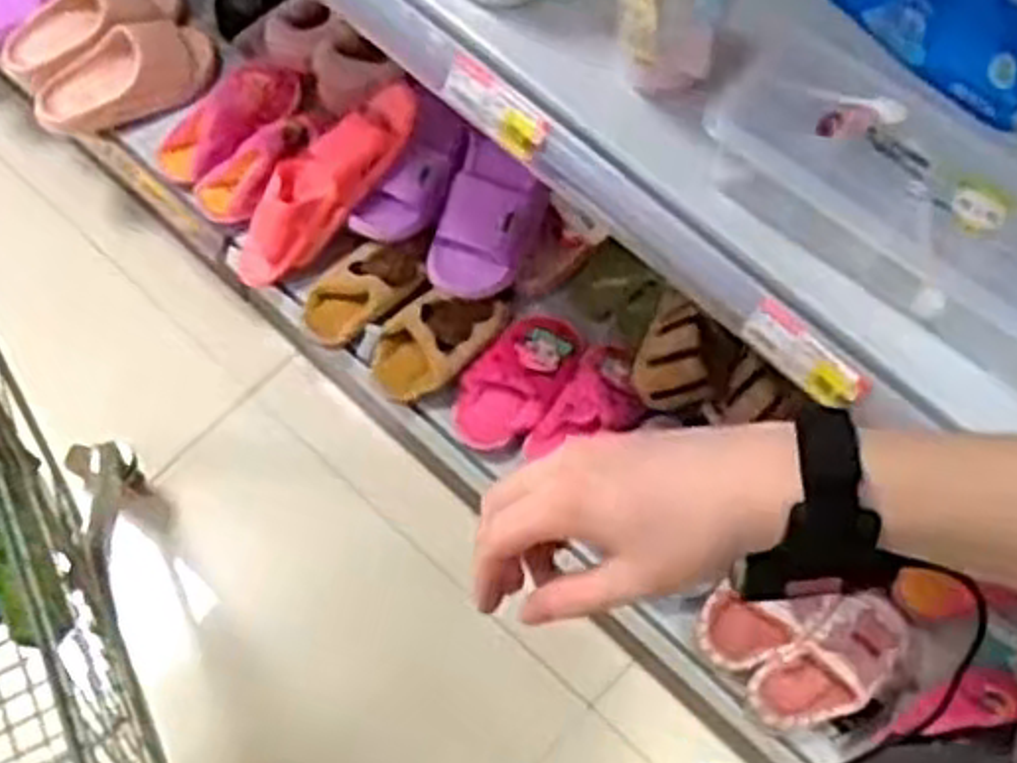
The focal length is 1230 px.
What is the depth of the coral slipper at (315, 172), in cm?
140.1
